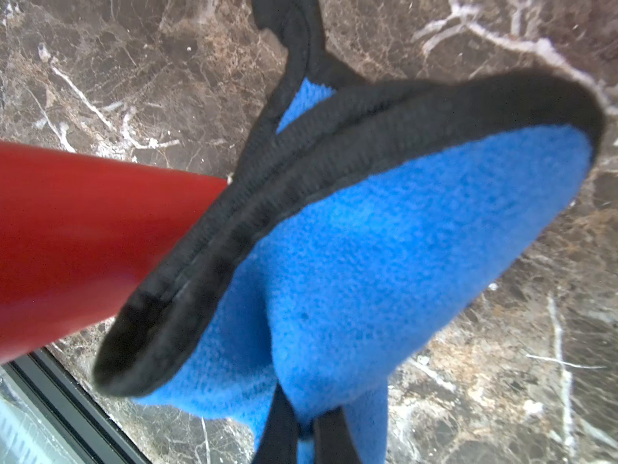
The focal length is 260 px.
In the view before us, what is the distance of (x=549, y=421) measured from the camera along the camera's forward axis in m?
0.150

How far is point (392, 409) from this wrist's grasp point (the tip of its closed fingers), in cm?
11.1

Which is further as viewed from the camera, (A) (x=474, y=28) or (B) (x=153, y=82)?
(B) (x=153, y=82)

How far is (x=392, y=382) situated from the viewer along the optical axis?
0.562ft

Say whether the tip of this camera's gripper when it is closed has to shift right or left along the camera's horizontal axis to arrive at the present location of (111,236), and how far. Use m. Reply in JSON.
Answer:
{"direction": "left", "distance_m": 0.068}

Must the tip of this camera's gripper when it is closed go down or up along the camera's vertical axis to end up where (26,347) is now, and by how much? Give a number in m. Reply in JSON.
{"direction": "up", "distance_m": 0.017}

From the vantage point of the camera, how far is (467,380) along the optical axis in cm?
15.9

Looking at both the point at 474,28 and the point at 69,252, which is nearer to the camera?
the point at 69,252

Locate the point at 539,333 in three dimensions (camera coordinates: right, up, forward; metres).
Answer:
(0.129, -0.053, 0.148)

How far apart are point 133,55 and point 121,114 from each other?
43 millimetres

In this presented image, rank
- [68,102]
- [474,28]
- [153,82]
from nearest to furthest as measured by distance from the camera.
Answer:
[474,28]
[153,82]
[68,102]

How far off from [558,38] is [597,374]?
16.7 cm

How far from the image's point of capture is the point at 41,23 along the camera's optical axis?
8.70 inches

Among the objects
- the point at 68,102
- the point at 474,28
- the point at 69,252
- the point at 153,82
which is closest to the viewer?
the point at 69,252

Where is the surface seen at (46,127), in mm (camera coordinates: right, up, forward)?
(-238, 88, 231)

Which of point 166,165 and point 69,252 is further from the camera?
point 166,165

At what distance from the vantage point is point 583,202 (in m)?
0.138

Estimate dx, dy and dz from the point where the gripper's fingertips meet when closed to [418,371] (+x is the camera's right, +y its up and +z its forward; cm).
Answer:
(7.0, -3.2, 7.1)

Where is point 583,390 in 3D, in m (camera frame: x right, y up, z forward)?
(0.151, -0.081, 0.145)

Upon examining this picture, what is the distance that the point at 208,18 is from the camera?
0.596ft

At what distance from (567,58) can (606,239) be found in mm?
89

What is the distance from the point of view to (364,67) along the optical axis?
159 mm

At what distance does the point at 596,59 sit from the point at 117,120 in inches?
12.23

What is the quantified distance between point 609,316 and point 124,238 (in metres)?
0.234

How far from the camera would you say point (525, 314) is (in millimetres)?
149

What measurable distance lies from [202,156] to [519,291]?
219mm

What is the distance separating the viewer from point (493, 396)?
157 millimetres
